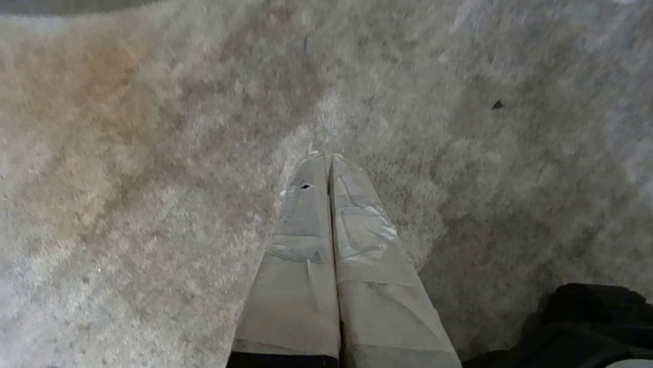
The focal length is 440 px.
Along the camera's viewing axis, pixel column 181, row 304 is 0.551 metres out.
The camera is separated from pixel column 221, row 201 by 0.551 metres.
Pixel column 175, row 253 lies at roughly 0.549 metres from the camera.
